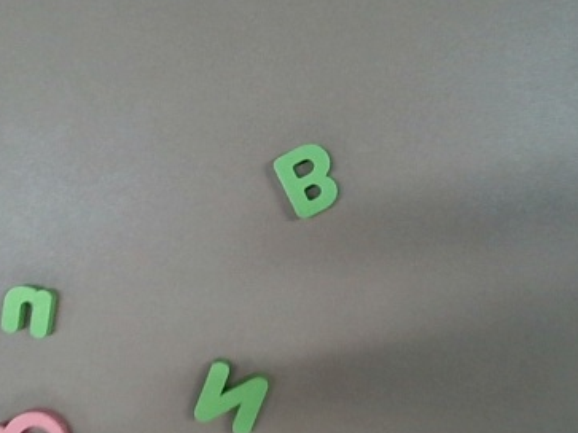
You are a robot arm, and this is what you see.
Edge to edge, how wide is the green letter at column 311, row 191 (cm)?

Just about 2.3 cm.

